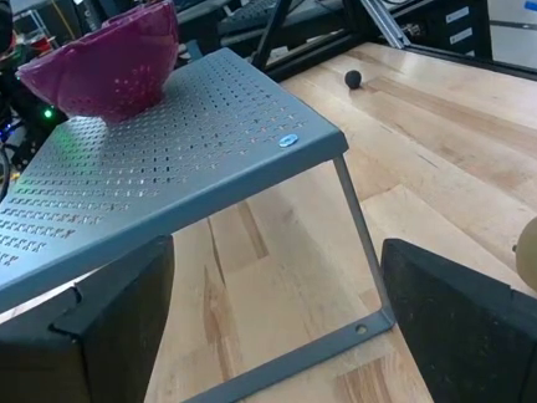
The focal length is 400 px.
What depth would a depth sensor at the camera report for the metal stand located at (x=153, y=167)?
214 mm

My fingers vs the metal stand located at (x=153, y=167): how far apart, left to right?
Left: 58 mm

